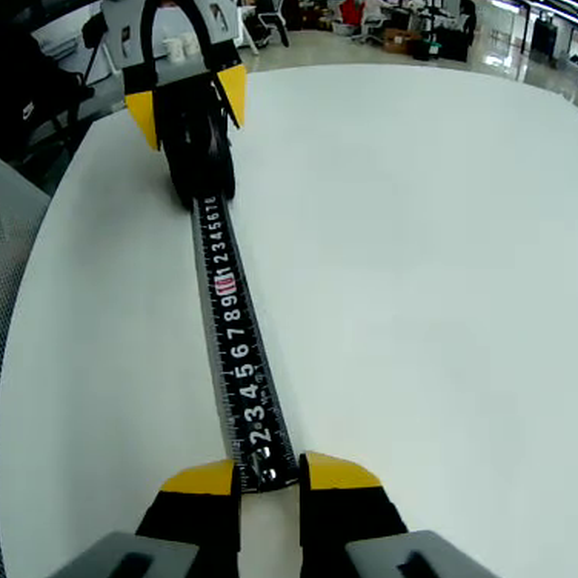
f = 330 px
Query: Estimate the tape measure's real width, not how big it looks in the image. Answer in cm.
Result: 2.6 cm
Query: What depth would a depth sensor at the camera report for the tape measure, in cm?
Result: 12.7 cm
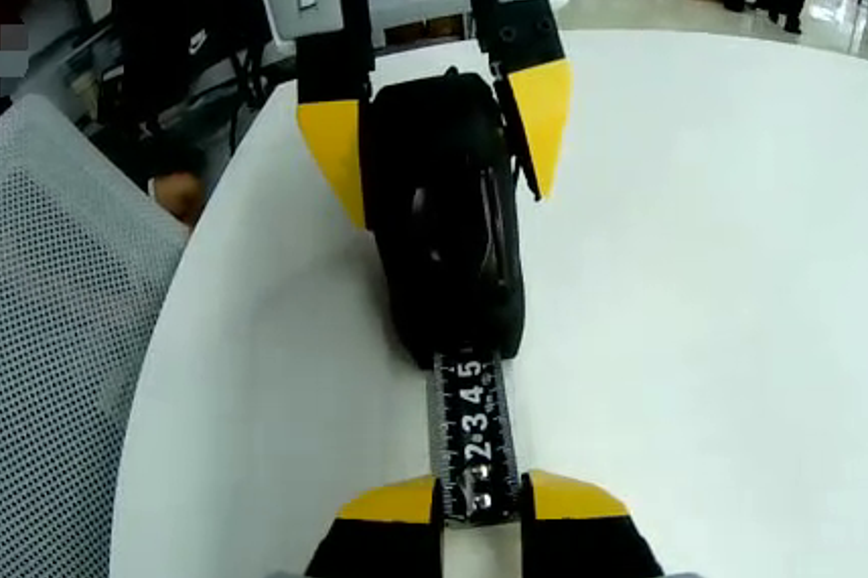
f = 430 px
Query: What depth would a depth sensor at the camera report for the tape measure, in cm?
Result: 11.7 cm
